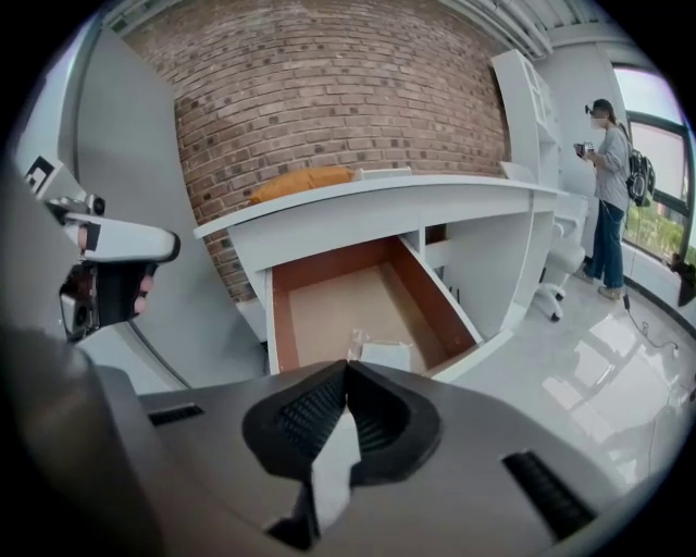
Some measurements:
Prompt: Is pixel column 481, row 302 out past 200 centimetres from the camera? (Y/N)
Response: N.

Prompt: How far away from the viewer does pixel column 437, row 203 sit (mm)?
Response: Estimated at 272 millimetres.

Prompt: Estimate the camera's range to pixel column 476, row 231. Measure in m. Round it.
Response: I'd estimate 0.62 metres.

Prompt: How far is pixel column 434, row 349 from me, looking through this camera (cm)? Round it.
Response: Estimated at 30 centimetres.

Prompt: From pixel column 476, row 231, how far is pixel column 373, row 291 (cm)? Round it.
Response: ~61 centimetres

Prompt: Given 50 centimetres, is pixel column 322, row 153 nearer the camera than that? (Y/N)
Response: N.

